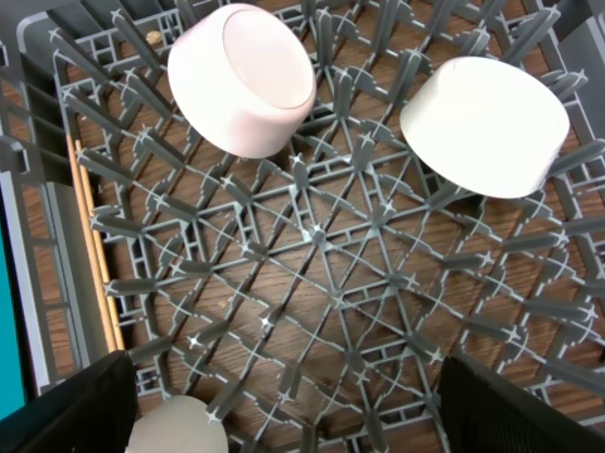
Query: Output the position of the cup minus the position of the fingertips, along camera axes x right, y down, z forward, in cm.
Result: (-7.6, 11.2, 19.2)
